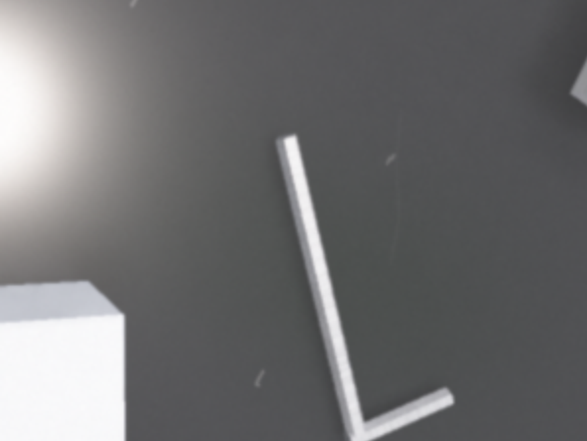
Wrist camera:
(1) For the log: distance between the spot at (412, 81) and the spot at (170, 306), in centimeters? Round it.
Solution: 8 cm
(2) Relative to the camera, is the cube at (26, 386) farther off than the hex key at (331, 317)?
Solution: no
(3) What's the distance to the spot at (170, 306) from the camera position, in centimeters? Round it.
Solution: 21 cm
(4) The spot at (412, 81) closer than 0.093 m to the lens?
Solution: no
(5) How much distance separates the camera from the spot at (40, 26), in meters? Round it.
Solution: 0.19 m
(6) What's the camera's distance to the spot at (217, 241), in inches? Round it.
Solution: 8 in
